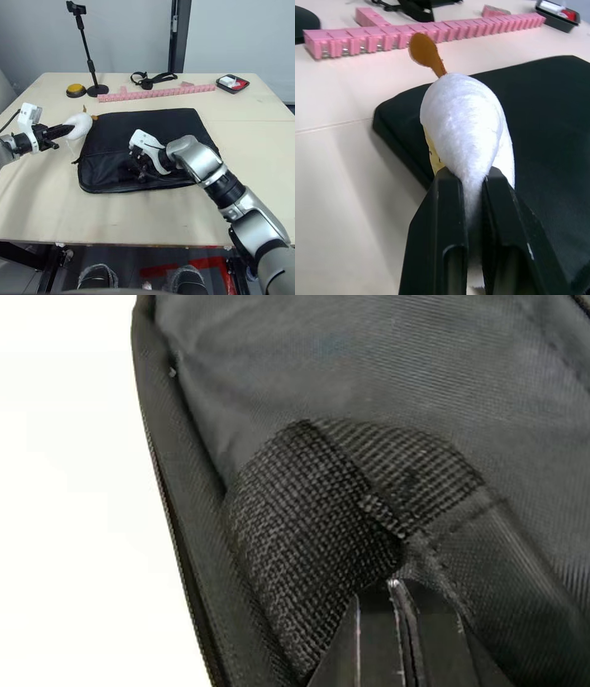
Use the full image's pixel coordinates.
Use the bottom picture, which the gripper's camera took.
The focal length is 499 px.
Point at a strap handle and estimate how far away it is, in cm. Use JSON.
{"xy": [324, 526], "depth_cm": 10.0}
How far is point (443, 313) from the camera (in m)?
0.112
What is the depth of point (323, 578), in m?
0.098
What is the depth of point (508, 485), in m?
0.096
